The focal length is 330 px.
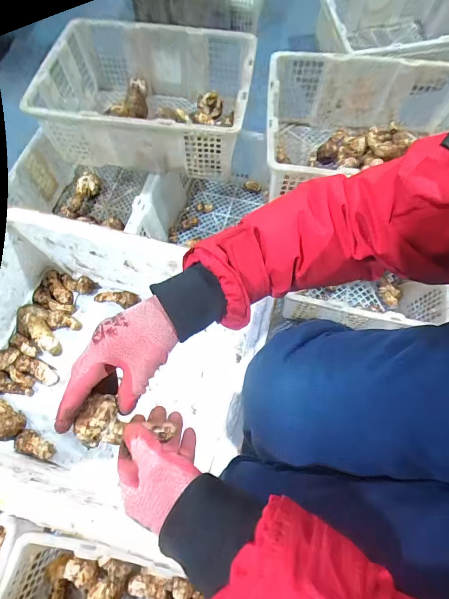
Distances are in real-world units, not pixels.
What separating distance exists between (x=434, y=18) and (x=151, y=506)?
5.737 feet

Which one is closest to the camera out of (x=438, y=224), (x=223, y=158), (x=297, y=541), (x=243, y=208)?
(x=297, y=541)

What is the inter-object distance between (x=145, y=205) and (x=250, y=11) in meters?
1.02

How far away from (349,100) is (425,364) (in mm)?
759

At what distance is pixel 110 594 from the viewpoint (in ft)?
1.86

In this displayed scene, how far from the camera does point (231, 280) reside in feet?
1.04

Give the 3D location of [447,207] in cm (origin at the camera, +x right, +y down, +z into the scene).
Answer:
(17.3, -7.1, 25.8)

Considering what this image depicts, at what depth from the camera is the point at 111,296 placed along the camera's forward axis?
75.0 centimetres

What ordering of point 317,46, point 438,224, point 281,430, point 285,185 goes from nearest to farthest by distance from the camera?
point 438,224 → point 281,430 → point 285,185 → point 317,46

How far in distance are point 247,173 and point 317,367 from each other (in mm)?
825

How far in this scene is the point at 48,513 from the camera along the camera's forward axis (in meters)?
0.42

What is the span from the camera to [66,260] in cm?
71.7

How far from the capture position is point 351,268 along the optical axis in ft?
1.21

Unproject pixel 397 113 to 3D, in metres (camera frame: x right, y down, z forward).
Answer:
(0.430, -0.463, 0.831)

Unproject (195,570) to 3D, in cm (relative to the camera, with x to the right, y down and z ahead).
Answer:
(-2.0, 18.4, 22.6)

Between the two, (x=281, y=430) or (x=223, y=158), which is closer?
(x=281, y=430)

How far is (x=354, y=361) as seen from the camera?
31.6cm

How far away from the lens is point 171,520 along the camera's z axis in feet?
0.78

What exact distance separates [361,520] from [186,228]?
0.80 m

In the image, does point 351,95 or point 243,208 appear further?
point 243,208

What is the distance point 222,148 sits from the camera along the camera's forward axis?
0.73 metres

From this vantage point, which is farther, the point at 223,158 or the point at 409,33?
the point at 409,33

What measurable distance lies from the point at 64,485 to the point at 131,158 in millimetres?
687
